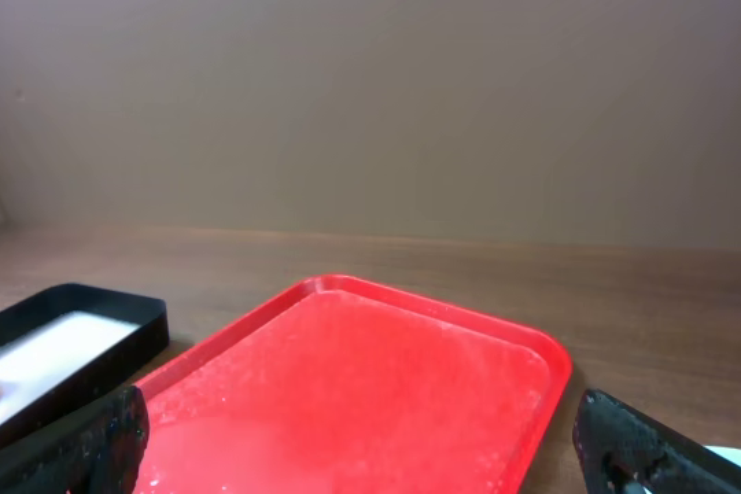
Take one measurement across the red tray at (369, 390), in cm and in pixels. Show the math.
Actual size: about 35.0 cm
Edges: (137, 384), (564, 384)
Size in pixels = 564 - 137 = 427 px
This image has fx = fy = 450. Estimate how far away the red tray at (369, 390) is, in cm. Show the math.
Depth = focal length * actual size / size in pixels = 450 * 35.0 / 427 = 36.9 cm
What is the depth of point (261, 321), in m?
0.467
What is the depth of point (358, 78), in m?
0.584
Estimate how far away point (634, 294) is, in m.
0.462
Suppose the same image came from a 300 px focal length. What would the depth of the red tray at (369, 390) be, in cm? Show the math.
Depth = focal length * actual size / size in pixels = 300 * 35.0 / 427 = 24.6 cm
